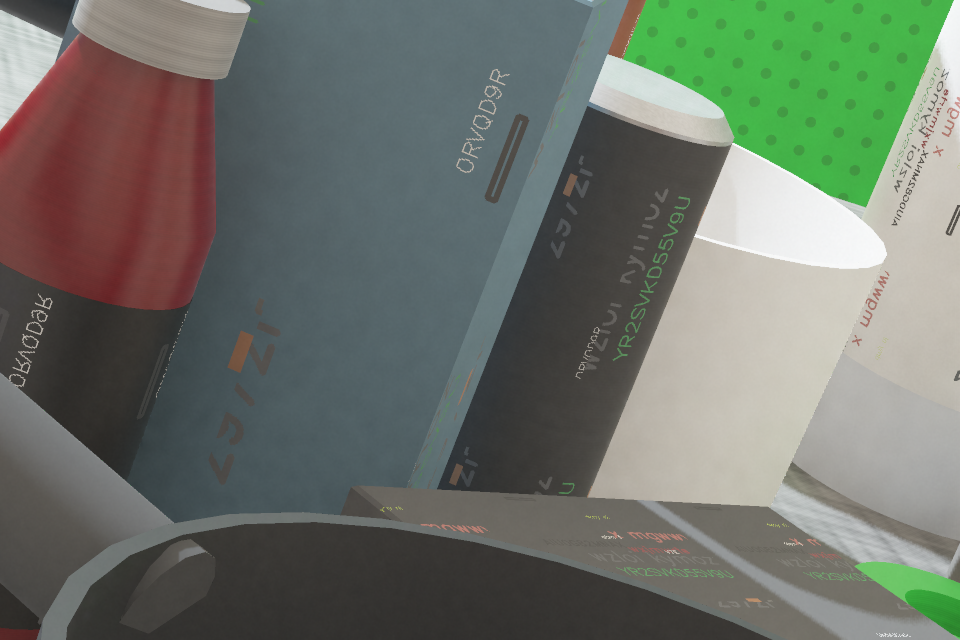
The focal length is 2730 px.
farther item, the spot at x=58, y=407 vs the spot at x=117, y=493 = spot at x=58, y=407
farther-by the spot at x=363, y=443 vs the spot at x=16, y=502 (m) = 0.169
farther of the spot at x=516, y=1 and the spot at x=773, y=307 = spot at x=773, y=307
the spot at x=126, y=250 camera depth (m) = 0.492
